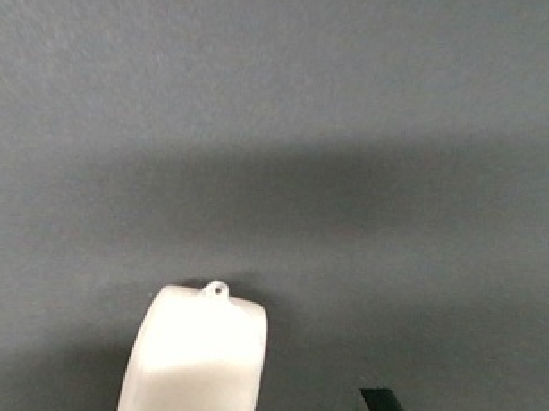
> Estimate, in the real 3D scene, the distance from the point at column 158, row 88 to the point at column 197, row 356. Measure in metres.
About 0.083 metres.
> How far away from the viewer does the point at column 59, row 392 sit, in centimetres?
Around 22.5 centimetres.
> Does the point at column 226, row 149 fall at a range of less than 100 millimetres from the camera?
no
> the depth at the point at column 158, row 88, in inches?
I'd say 8.4 inches.
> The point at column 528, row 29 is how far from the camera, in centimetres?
Its depth is about 22.6 centimetres.
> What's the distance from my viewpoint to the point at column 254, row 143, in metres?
That's 0.220 metres.
